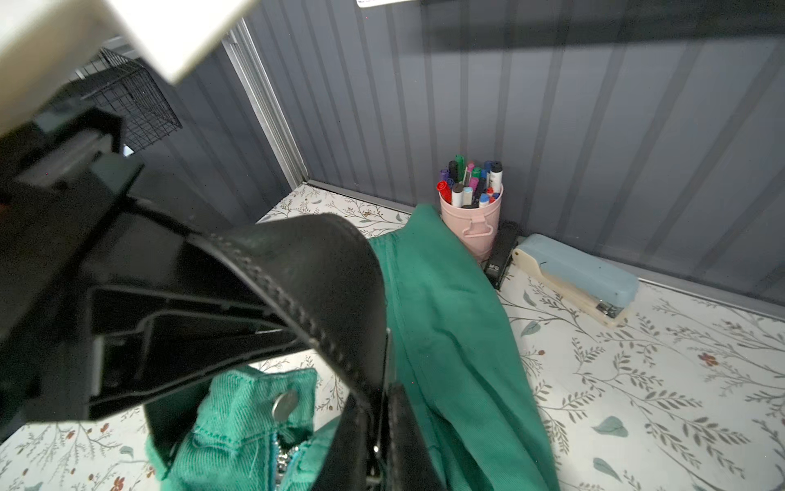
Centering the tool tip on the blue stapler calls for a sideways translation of 26.2 cm right.
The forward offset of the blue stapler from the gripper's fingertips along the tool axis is 23.3 cm.
